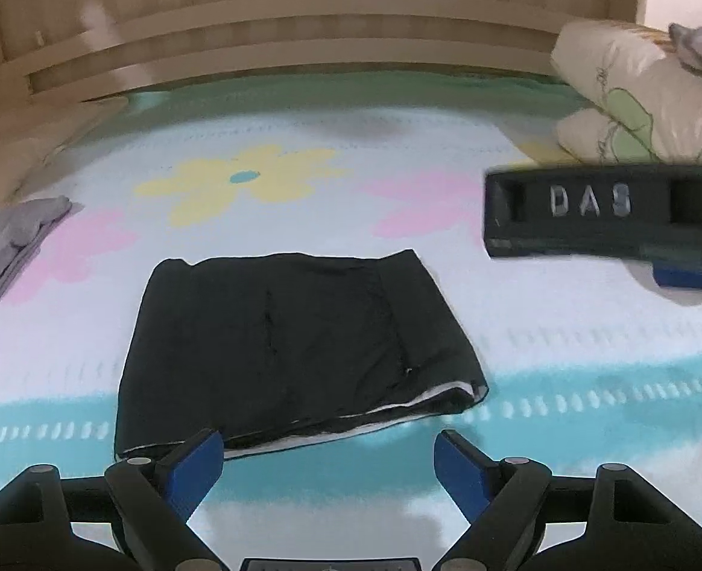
Which object has the greater depth, the spot at (x=611, y=112) or the spot at (x=555, y=282)?

the spot at (x=611, y=112)

Of the spot at (x=260, y=539) and the spot at (x=373, y=209), which lies nearer to the camera?

the spot at (x=260, y=539)

how far behind the spot at (x=311, y=276), depth-wise, is the spot at (x=420, y=227)? [centimetres]

12.6 cm

I want to know how far the spot at (x=241, y=355) is from the camera. [centimetres]

36.9 cm

